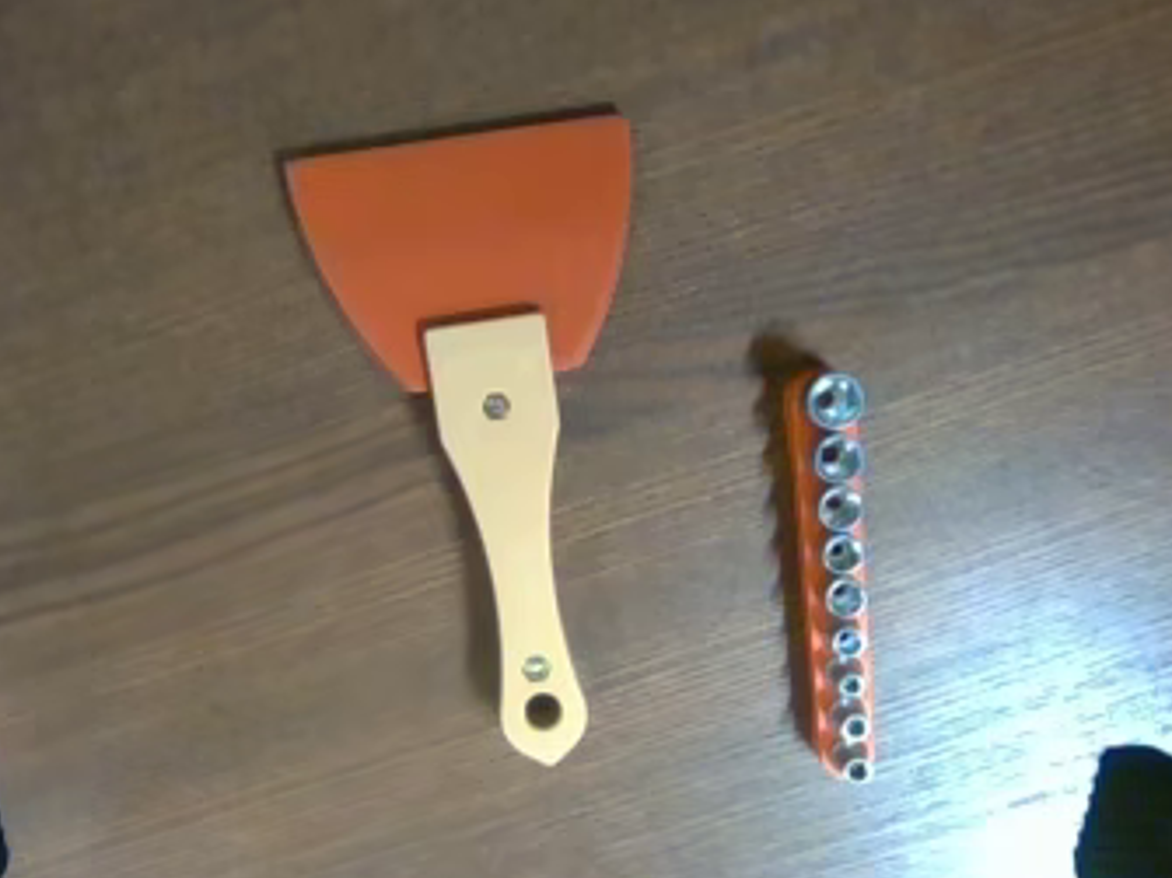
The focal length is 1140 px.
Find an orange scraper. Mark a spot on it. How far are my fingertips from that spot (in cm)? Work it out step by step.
Where the fingertips would meet: pixel (526, 798), depth ~ 9.5 cm
Orange scraper: pixel (463, 225), depth ~ 32.3 cm
Ahead = object depth - fingertip depth = 32.3 - 9.5 = 22.8 cm
Right of the fingertips ~ -1.8 cm
Down from the fingertips ~ -7.9 cm
Straight-line distance = sqrt(ahead**2 + right**2 + down**2) = sqrt(22.8**2 + (-1.8)**2 + (-7.9)**2) = 24.2 cm
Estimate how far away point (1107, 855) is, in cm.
9.1
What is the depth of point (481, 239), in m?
0.323
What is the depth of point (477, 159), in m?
0.324
